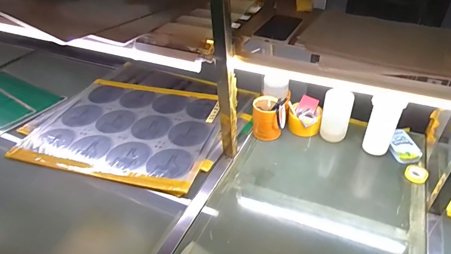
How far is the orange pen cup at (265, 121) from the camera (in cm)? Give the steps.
Edges: (267, 95), (266, 141)
Actual size ~ 13.1 cm
Apparent size = sqrt((267 - 266)**2 + (141 - 95)**2) = 46 px
Focal length ~ 310 px
Distance = focal length * actual size / apparent size = 310 * 13.1 / 46 = 88.3 cm
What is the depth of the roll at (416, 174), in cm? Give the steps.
Edges: (404, 174), (428, 174)
Actual size ~ 6.4 cm
Apparent size = 428 - 404 = 24 px
Distance = focal length * actual size / apparent size = 310 * 6.4 / 24 = 82.7 cm
